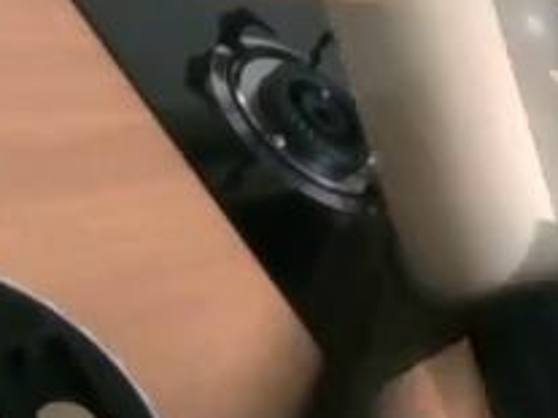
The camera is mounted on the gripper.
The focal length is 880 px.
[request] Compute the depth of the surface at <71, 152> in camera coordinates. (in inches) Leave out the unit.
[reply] 24.4
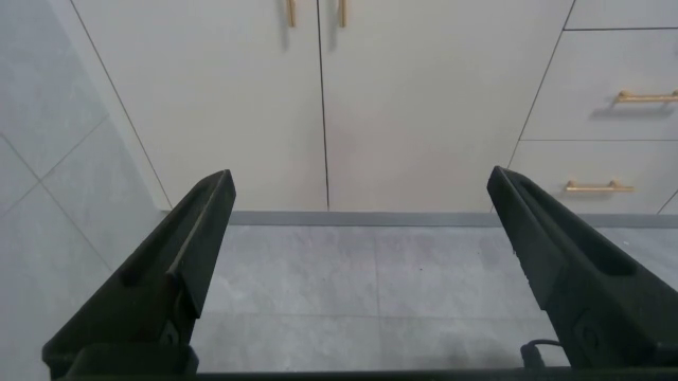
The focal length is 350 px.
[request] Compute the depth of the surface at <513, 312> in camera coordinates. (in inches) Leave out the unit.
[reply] 32.6
